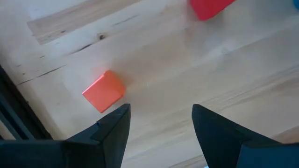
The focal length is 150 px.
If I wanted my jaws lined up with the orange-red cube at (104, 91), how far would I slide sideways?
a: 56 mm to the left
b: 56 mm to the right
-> a: 56 mm to the left
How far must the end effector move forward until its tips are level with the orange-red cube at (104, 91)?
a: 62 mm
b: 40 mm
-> b: 40 mm
